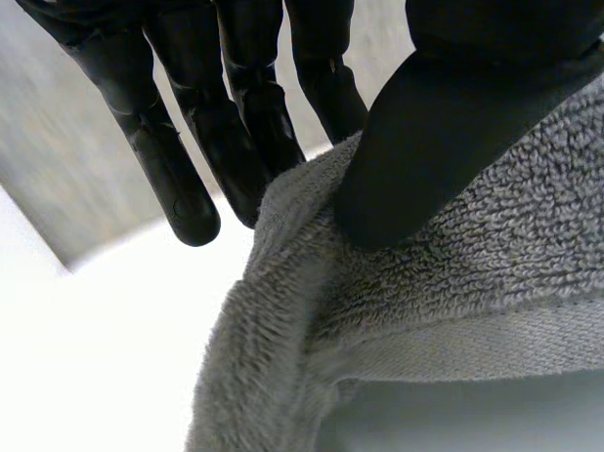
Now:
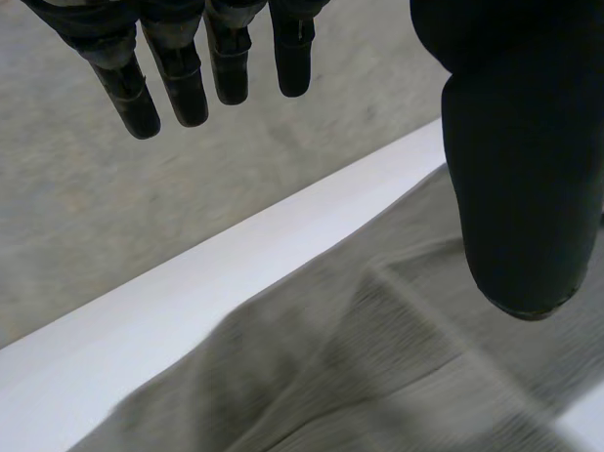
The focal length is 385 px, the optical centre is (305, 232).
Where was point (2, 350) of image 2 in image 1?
[101, 251]
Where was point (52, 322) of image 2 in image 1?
[139, 232]
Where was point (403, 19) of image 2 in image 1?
out of view
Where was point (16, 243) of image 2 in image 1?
[113, 162]
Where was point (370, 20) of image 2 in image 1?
out of view
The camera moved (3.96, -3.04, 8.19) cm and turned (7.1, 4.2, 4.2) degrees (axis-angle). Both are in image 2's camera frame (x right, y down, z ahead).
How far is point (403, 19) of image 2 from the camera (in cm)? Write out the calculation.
In image 1: out of view, so can't triangulate
Estimated depth ~ 71.8 cm
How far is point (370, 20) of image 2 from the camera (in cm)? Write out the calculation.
In image 1: out of view, so can't triangulate
Estimated depth ~ 69.1 cm
